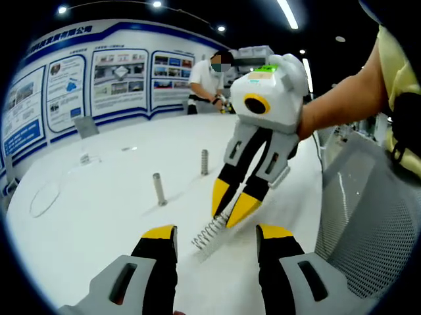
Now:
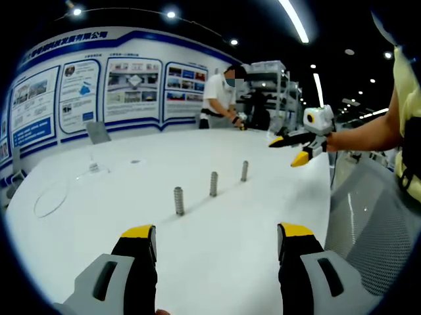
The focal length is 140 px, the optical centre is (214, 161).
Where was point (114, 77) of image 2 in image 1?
[100, 70]
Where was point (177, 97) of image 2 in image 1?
[164, 85]
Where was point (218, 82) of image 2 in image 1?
[205, 68]
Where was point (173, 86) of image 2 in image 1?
[160, 74]
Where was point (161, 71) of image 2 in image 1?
[147, 61]
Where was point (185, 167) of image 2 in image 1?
[175, 150]
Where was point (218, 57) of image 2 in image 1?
[204, 43]
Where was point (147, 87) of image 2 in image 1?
[133, 77]
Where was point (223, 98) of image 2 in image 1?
[209, 83]
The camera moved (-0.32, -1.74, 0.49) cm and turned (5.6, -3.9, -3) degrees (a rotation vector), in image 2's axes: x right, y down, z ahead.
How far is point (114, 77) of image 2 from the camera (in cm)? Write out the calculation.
In image 1: (100, 70)
Lens distortion: too large to triangulate
Depth ≈ 135.6 cm
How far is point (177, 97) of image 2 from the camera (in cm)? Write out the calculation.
In image 1: (164, 85)
Lens distortion: too large to triangulate
Depth ≈ 227.7 cm
